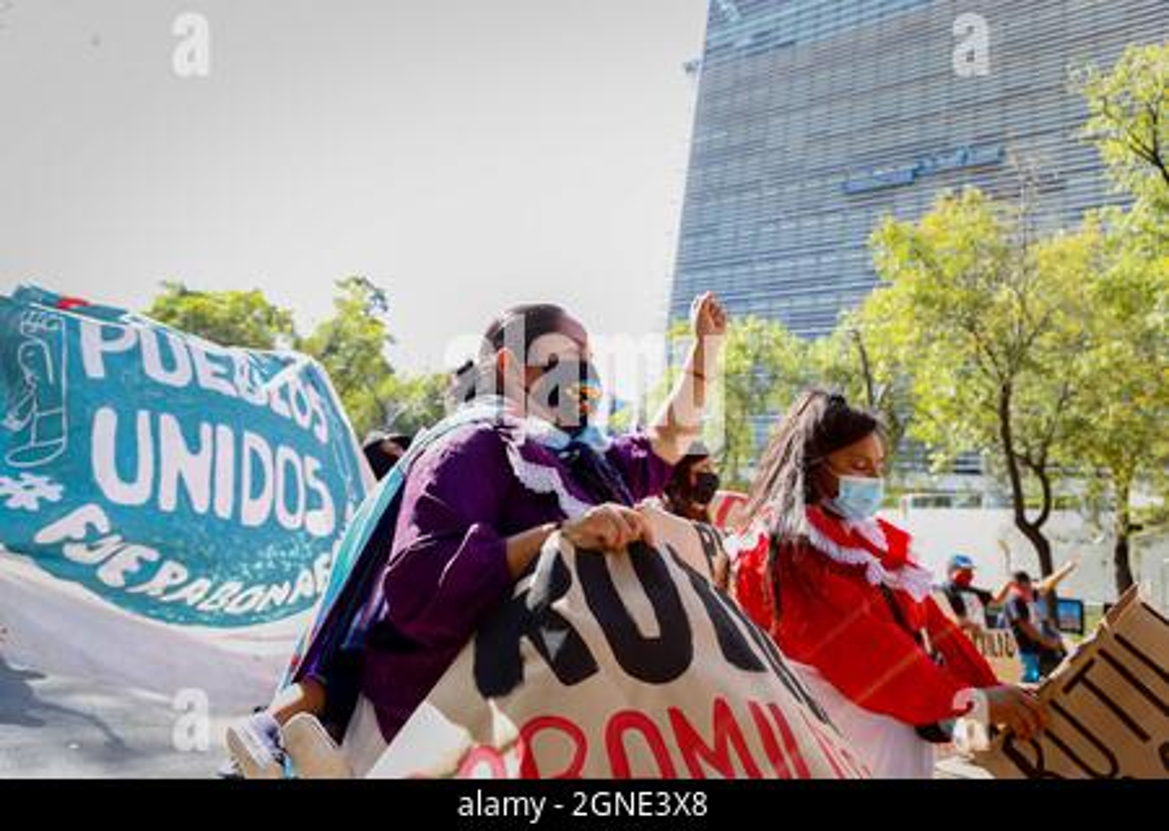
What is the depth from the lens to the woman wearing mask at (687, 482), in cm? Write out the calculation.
Edges: (701, 442), (685, 518)
True size across the line of sight ~ 35.1 cm
Size in the image = sqrt((701 - 685)**2 + (518 - 442)**2) = 78 px
Focal length ~ 920 px
Depth = focal length * true size / size in the image = 920 * 35.1 / 78 = 414.0 cm
